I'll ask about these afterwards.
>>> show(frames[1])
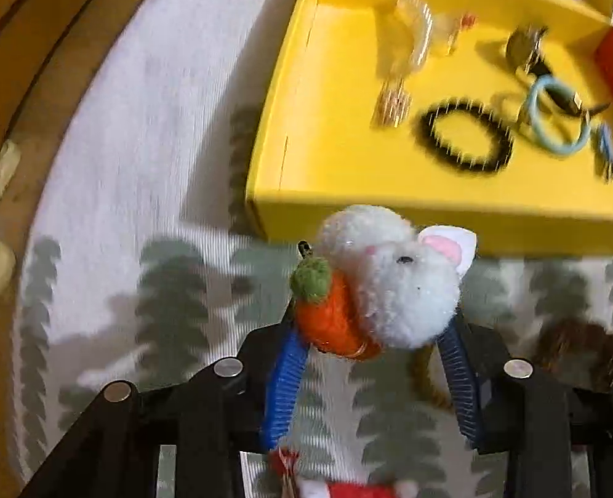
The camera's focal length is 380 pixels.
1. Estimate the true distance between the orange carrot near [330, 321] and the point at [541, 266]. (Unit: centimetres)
around 20.0 centimetres
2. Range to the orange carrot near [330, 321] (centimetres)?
around 9.6 centimetres
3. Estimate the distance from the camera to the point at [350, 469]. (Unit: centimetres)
around 19.1 centimetres
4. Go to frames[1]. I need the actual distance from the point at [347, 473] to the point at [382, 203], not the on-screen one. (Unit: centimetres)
around 15.3 centimetres
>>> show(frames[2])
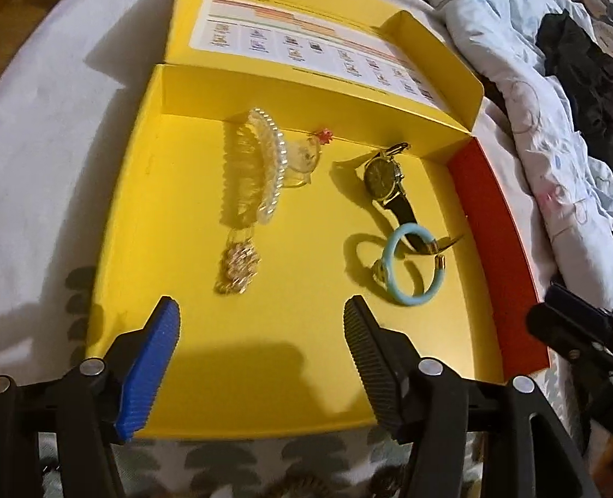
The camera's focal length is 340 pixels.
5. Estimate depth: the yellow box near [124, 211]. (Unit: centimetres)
around 17.4 centimetres
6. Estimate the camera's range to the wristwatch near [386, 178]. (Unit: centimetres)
around 27.7 centimetres
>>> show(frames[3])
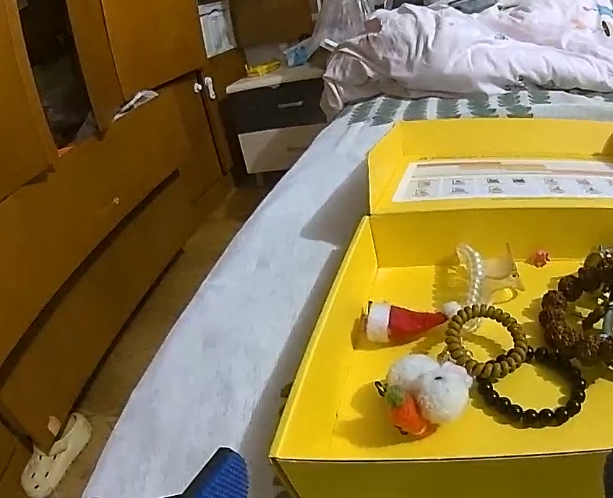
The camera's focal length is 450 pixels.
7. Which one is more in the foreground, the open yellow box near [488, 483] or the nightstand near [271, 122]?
the open yellow box
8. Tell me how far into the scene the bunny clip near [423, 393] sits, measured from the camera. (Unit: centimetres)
around 22.6 centimetres
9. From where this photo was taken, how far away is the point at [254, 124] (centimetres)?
around 168.6 centimetres
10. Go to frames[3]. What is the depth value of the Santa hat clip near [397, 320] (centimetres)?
around 31.2 centimetres
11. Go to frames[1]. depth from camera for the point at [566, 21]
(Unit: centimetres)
around 27.5 centimetres
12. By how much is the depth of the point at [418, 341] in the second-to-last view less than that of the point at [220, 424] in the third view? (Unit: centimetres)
4.1 centimetres
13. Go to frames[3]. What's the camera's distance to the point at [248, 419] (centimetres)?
around 29.0 centimetres
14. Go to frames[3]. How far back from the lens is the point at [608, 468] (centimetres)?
around 8.2 centimetres
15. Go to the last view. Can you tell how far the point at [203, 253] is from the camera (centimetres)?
around 147.7 centimetres
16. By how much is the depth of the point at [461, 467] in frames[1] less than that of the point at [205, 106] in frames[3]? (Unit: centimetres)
145.7 centimetres
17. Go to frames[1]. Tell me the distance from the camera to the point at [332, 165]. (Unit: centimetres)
around 24.6 centimetres
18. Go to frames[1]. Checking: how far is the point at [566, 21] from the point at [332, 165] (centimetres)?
around 31.0 centimetres
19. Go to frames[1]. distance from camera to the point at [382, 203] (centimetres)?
around 17.8 centimetres
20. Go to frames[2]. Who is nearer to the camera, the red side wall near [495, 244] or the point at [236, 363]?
the point at [236, 363]
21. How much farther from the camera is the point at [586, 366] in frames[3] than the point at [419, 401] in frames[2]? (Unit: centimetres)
17.1 centimetres
